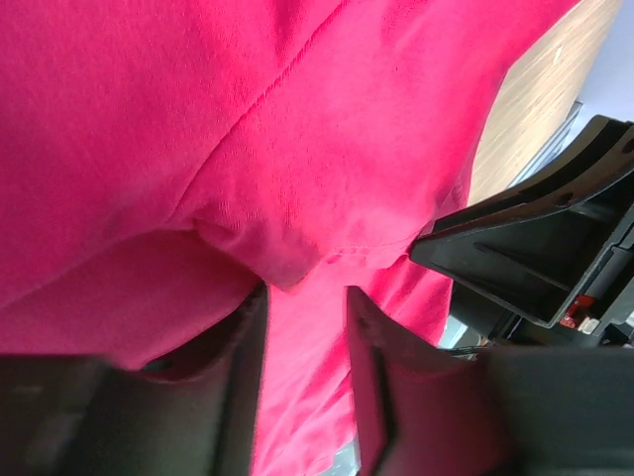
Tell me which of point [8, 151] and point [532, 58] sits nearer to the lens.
point [8, 151]
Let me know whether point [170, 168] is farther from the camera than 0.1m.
no
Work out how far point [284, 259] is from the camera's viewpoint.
~0.130m
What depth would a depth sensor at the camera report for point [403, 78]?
~0.137m
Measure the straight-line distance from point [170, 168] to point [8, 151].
~0.027m
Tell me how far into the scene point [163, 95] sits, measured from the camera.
~0.074m
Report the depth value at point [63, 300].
~0.088m
